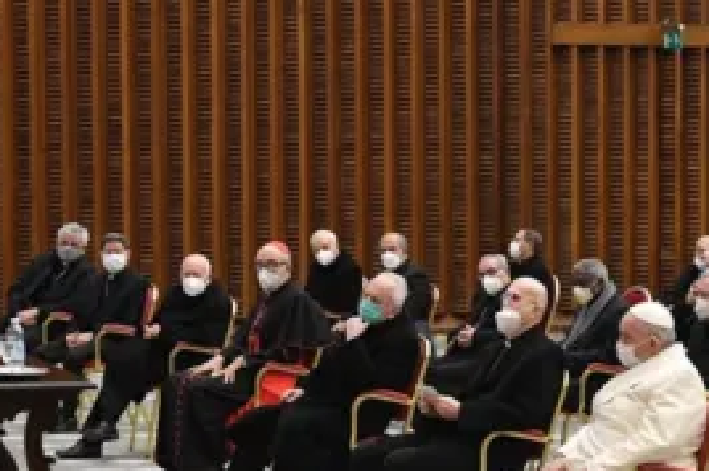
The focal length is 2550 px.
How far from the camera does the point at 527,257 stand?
16.7 m

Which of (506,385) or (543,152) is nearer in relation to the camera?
(506,385)

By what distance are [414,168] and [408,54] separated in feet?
3.07

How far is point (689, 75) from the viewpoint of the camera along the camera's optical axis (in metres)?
22.0

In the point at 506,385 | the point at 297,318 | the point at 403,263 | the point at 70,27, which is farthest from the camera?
the point at 70,27

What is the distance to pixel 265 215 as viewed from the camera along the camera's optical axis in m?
20.6

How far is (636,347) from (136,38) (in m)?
12.2

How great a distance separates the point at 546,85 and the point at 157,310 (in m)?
8.29

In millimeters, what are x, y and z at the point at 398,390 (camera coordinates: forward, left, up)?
(10671, -183, -649)

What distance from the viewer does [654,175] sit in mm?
21912

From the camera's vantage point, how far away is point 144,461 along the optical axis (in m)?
13.4

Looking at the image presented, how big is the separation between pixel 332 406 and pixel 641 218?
1157 centimetres

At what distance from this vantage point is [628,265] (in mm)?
21766

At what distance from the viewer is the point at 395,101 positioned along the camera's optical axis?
2100cm

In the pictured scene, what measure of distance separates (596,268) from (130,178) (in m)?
6.78

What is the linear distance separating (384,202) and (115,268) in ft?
21.4

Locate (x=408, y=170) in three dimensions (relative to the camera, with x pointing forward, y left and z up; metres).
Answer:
(21.05, -0.45, 0.53)

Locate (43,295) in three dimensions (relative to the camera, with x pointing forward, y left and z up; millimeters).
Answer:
(15129, 1841, -353)

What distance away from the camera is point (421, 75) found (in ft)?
69.2

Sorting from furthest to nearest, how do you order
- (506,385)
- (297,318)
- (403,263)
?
(403,263) → (297,318) → (506,385)

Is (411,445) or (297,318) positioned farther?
(297,318)

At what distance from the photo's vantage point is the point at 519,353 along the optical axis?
31.0 ft
